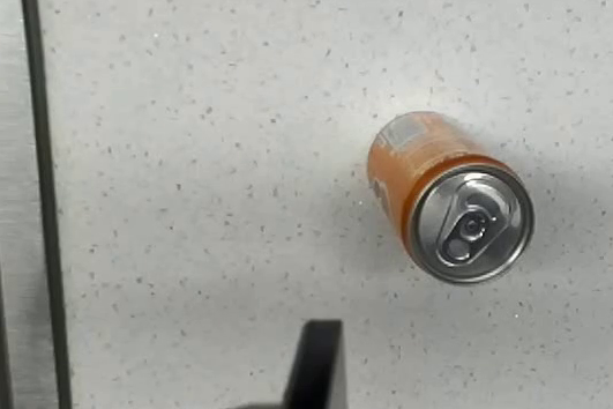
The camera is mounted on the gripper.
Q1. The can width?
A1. 5.0 cm

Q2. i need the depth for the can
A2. 34.1 cm

